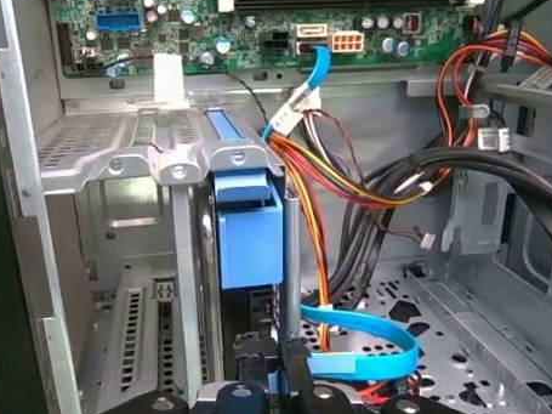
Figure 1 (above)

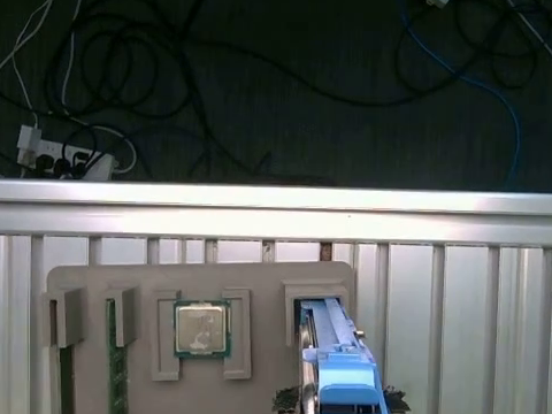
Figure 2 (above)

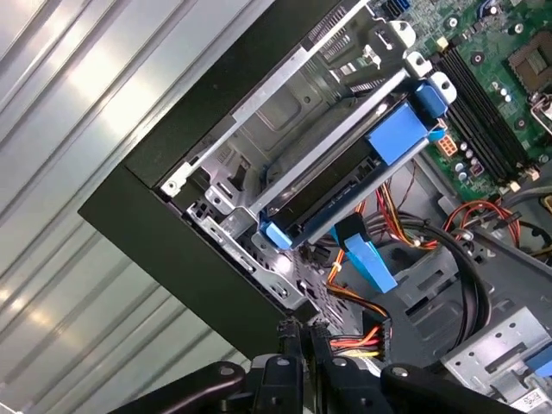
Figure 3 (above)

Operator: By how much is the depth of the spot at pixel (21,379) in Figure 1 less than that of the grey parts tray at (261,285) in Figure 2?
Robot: 168 millimeters
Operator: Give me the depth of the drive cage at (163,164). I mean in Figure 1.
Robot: approximately 145 millimeters
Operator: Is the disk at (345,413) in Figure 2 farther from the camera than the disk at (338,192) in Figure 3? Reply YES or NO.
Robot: NO
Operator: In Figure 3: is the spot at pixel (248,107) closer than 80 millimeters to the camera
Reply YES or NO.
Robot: NO
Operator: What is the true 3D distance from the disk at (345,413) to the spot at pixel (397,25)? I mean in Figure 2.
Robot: approximately 1174 millimeters
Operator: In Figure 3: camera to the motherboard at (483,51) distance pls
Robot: approximately 306 millimeters
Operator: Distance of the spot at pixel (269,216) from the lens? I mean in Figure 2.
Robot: approximately 316 millimeters
